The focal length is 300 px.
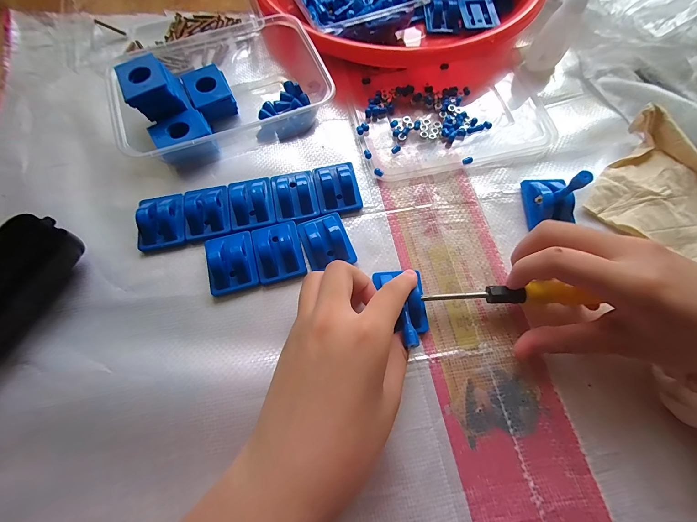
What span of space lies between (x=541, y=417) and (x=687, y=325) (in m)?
0.09

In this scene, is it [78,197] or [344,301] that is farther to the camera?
[78,197]

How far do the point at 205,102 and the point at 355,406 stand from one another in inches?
10.53

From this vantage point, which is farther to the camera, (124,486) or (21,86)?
(21,86)

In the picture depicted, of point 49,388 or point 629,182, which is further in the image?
point 629,182

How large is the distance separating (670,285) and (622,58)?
279 millimetres

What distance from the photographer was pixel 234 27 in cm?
31.3

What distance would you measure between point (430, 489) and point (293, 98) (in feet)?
1.02

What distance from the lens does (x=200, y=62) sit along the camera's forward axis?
0.977 ft

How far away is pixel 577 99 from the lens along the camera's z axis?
28.2 centimetres

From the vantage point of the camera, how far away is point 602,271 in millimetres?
147

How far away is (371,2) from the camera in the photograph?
0.29m

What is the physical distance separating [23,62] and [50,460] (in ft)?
1.24

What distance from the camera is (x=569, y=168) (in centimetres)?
25.3

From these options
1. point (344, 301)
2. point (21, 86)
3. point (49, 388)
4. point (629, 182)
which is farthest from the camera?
point (21, 86)

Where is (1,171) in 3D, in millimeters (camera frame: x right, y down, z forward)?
(-295, -76, 252)

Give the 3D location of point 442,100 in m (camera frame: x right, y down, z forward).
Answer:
(0.085, -0.145, 0.268)

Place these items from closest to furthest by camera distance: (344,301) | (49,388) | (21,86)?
(344,301) → (49,388) → (21,86)

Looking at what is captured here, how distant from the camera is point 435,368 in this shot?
0.635ft

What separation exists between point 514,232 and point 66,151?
1.257 ft

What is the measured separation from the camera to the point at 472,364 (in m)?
0.19

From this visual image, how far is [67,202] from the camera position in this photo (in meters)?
0.23

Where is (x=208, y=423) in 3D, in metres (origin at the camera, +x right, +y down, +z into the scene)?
(-0.086, 0.100, 0.182)
